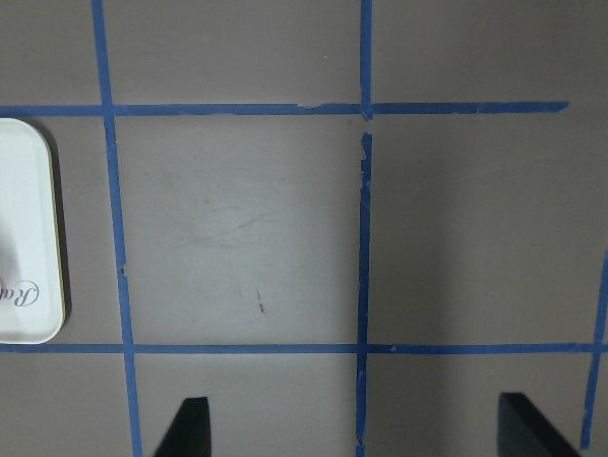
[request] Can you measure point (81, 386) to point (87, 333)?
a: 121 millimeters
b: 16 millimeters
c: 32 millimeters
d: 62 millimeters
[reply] d: 62 millimeters
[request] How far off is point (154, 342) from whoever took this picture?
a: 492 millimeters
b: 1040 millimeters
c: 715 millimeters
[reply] a: 492 millimeters
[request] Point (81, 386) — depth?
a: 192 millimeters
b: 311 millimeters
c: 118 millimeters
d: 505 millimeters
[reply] d: 505 millimeters
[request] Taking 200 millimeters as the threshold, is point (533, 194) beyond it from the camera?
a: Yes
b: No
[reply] a: Yes
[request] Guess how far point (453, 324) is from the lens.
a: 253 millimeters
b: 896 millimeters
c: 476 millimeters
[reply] c: 476 millimeters
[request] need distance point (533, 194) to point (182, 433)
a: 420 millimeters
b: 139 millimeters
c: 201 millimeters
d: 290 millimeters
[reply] a: 420 millimeters
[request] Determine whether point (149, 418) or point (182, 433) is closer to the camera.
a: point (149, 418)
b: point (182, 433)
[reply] b: point (182, 433)
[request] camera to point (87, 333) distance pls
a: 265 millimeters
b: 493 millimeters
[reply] b: 493 millimeters
